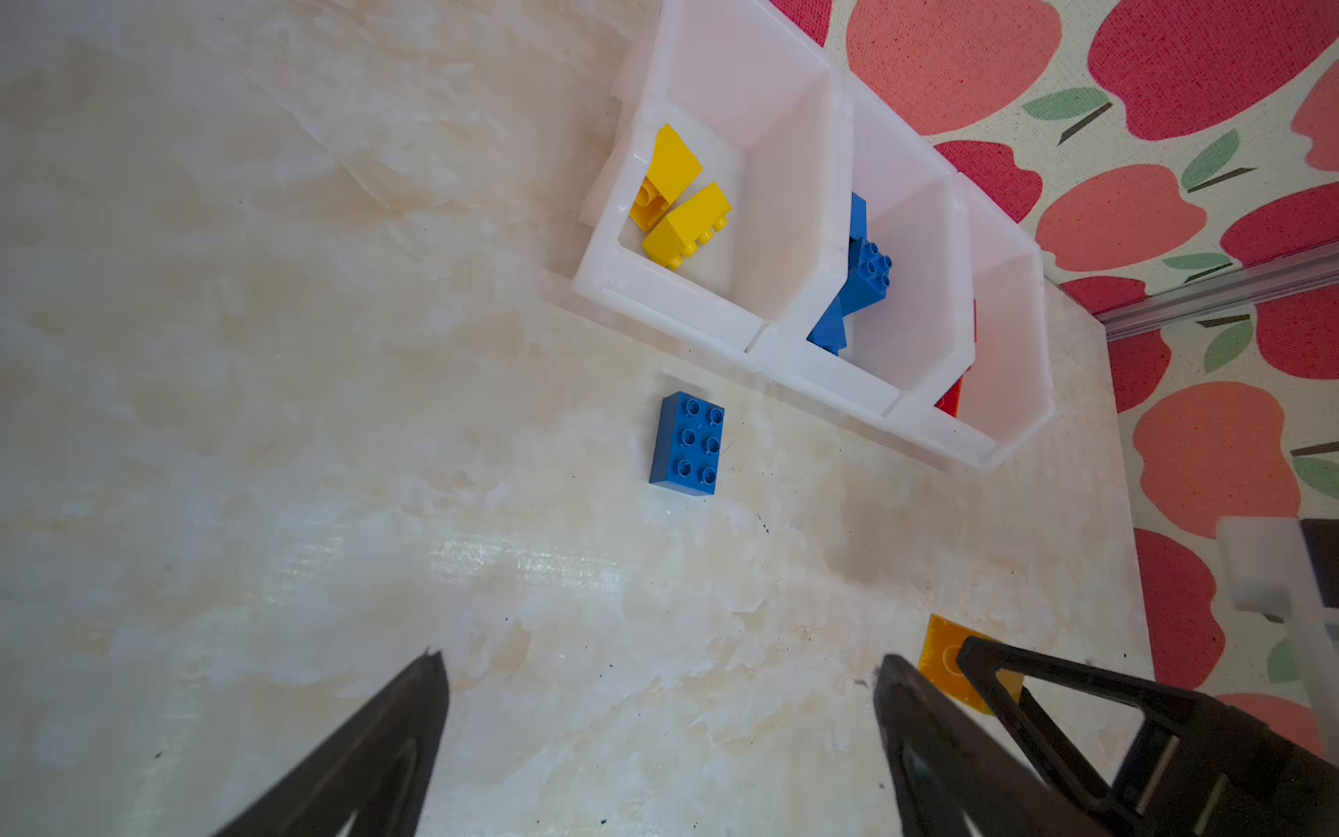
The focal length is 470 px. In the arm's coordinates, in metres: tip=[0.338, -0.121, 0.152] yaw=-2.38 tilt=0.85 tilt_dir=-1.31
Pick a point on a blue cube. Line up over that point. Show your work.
Blue cube: at (685, 463)
Where the gripper would land: (506, 601)
Gap right in the picture ≈ 0.084 m
Gap up in the picture ≈ 0.062 m
Picture right, in the arm's axes = (cos(yaw), sin(yaw)) = (cos(-2.38), sin(-2.38)) = (-0.724, -0.690)
Picture up, in the arm's axes = (-sin(yaw), cos(yaw)) = (0.690, -0.724)
Move = gap right · picture right + gap up · picture up = 0.084 · (-0.724, -0.690) + 0.062 · (0.690, -0.724) = (-0.018, -0.103) m
New position = tip + move = (0.338, -0.121) + (-0.018, -0.103) = (0.320, -0.224) m
Distance to move = √((-0.018)² + (-0.103)²) = 0.105 m
Lined up before the move (within 0.02 m)? 0.105 ≥ 0.02, so no
